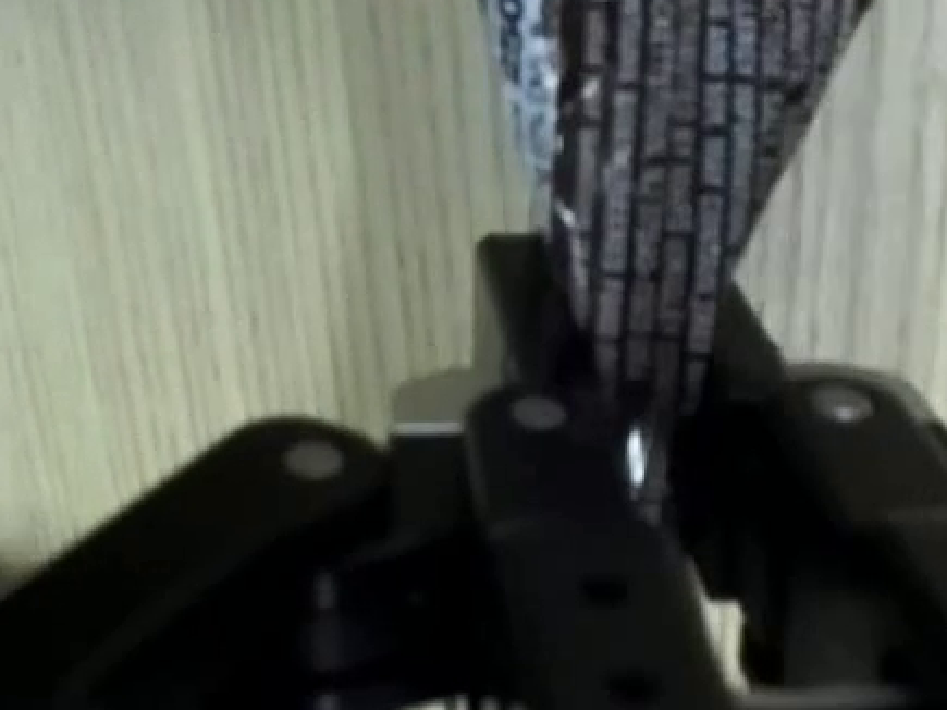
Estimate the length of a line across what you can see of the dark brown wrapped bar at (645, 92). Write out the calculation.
Real size ≈ 2.8 cm
Edges: (489, 24), (792, 156)
Size in pixels = √((792 − 489)² + (156 − 24)²) = 331 px
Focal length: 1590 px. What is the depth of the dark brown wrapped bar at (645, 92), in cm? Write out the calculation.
Distance = focal length × real size / size in pixels = 1590 × 2.8 / 331 = 13.5 cm
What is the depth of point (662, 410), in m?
0.143
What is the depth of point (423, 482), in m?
0.127
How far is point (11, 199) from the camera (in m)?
0.218
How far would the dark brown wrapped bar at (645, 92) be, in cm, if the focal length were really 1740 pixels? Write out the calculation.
Distance = focal length × real size / size in pixels = 1740 × 2.8 / 331 = 14.7 cm
